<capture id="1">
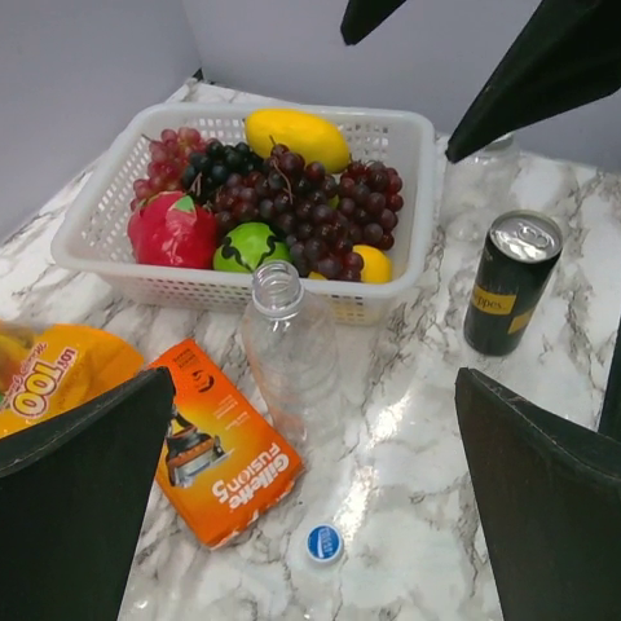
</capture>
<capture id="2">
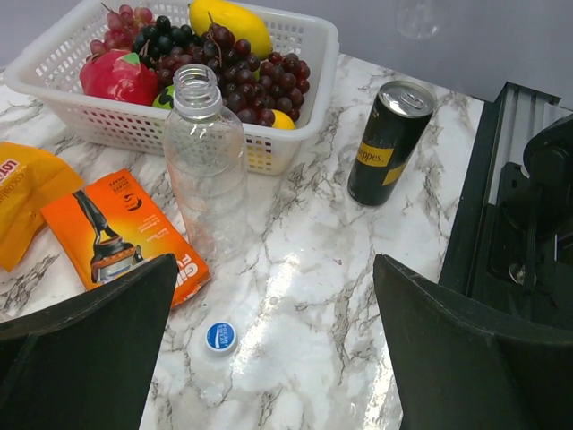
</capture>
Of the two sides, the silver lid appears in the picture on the right.
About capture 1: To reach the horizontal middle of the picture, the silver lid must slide left.
